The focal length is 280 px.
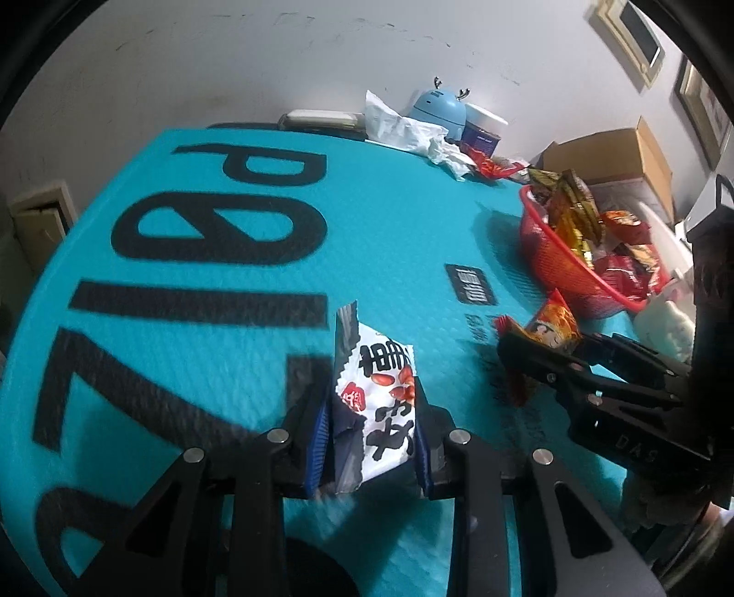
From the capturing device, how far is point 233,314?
0.449ft

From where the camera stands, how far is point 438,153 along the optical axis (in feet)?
1.011

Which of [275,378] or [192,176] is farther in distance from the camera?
[192,176]

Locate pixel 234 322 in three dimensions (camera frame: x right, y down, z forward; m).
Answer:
(-0.068, 0.006, 0.134)

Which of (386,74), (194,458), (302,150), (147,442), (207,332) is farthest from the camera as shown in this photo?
(386,74)

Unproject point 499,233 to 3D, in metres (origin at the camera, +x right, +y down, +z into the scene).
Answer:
(0.141, -0.081, 0.265)

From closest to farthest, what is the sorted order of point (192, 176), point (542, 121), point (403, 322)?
point (403, 322), point (192, 176), point (542, 121)

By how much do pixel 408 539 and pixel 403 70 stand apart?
51.8cm

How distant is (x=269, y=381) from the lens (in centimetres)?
12.1

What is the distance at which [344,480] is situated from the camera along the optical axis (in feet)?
0.252

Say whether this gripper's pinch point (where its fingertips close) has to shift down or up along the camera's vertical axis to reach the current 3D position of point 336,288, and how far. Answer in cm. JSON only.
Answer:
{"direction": "up", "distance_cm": 4.8}

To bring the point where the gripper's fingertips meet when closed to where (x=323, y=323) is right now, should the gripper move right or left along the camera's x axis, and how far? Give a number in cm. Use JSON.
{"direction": "left", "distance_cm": 2.2}

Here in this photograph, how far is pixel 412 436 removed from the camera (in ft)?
0.281

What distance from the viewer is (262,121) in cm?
35.8

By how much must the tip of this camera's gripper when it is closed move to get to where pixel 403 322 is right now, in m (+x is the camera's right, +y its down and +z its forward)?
(0.022, -0.028, 0.030)

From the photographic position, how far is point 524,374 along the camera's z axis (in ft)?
0.453

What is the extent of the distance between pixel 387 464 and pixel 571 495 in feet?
0.187

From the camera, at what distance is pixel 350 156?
0.944 ft

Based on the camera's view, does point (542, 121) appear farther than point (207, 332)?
Yes

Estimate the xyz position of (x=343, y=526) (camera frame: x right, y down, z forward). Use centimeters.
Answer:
(-0.9, 8.7, 8.9)

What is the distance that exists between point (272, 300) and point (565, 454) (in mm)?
203

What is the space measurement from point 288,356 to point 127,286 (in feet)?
0.372

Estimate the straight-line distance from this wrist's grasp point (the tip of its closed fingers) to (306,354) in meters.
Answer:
0.032

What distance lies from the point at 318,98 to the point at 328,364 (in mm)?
415

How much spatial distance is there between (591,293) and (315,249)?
0.218 meters

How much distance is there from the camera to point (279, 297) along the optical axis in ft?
0.493
